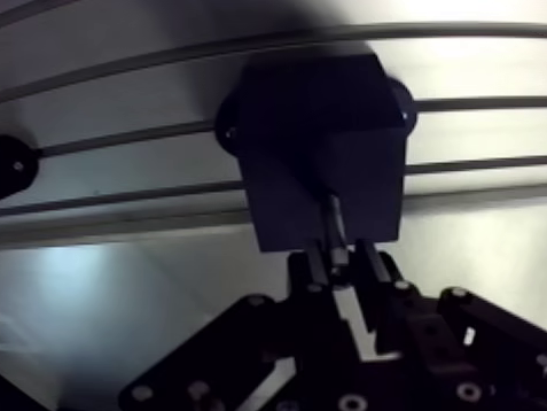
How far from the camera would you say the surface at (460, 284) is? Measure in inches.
14.0 in
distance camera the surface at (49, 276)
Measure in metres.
0.361 m
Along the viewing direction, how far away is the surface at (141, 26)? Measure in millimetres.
214 mm
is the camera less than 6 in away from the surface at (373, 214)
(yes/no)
no
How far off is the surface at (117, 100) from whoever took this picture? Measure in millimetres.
247 mm
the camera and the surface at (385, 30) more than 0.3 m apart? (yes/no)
no
